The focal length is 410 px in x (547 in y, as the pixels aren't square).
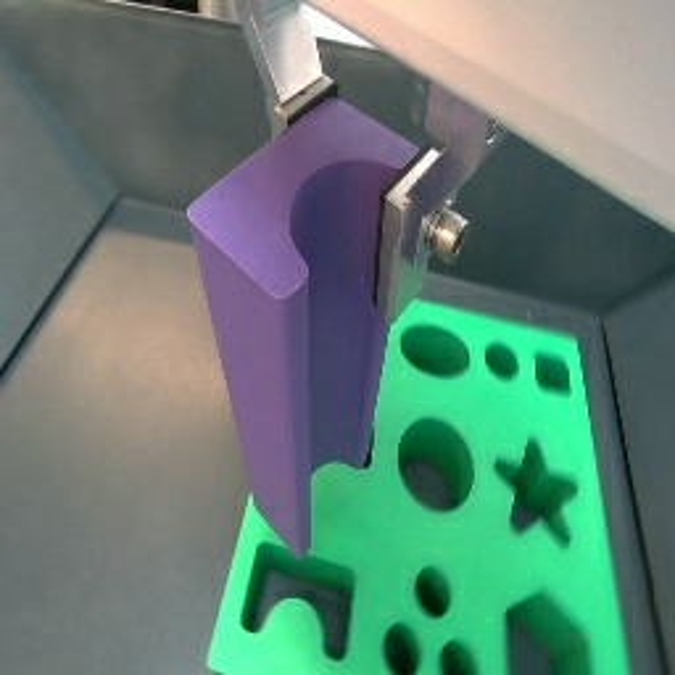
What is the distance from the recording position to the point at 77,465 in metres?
0.325

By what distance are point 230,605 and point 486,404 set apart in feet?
0.669

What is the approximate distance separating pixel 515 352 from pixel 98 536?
33.7 centimetres

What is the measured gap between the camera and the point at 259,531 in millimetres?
258

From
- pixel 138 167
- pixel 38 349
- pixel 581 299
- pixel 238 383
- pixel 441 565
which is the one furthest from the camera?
pixel 138 167

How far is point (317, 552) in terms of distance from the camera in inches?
9.97

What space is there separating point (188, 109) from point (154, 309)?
6.05 inches

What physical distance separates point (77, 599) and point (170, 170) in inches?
12.61

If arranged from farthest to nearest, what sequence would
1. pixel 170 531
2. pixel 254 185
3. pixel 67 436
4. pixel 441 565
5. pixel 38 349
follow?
pixel 38 349
pixel 67 436
pixel 170 531
pixel 441 565
pixel 254 185

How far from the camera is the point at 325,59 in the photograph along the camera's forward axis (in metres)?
0.366

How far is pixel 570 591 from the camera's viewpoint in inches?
9.75

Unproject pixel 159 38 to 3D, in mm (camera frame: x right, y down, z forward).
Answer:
(-159, -210, 381)

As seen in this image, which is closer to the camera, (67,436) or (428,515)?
(428,515)

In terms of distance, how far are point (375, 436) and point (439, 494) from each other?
0.238 feet

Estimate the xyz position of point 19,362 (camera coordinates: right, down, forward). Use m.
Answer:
(-0.280, 0.017, 0.368)

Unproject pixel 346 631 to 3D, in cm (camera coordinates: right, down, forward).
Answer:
(1.1, 14.7, 27.2)

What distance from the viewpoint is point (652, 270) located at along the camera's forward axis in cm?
37.6

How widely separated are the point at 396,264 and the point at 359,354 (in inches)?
2.40

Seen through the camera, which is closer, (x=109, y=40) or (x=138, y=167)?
(x=109, y=40)

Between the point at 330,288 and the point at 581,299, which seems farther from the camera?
the point at 581,299

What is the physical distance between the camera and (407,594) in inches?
9.59

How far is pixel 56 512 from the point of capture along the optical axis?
0.308m

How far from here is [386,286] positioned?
12.7 centimetres
